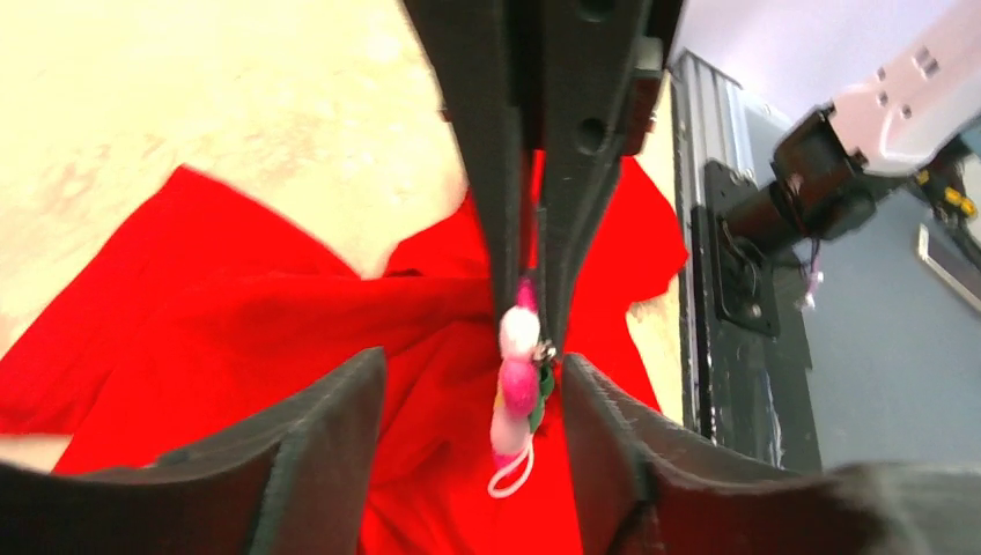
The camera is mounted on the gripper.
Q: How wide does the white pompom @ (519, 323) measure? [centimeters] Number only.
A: 1.2
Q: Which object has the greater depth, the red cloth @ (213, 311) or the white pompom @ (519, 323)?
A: red cloth
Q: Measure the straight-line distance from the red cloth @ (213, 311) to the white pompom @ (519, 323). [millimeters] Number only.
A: 161
